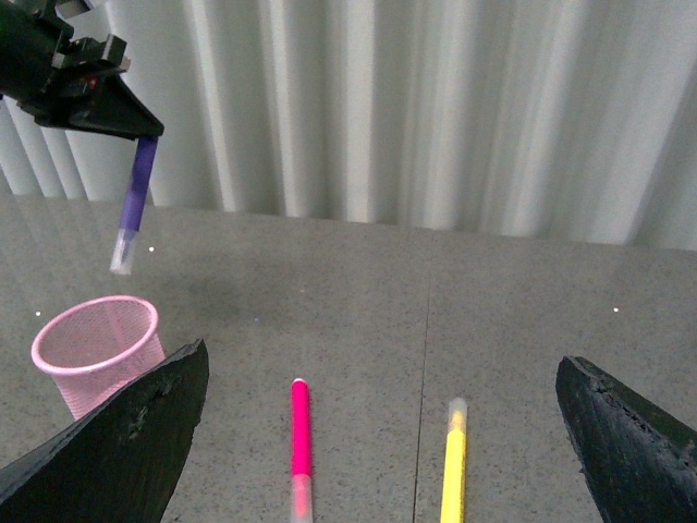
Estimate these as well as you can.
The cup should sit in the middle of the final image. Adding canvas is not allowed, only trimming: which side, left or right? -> Right.
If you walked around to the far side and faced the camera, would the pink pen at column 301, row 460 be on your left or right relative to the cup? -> Left.
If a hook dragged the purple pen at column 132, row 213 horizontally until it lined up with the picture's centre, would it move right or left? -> Right.
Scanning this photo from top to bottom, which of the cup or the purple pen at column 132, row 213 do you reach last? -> The cup.
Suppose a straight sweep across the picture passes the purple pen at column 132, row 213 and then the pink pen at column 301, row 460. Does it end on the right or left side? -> Right.
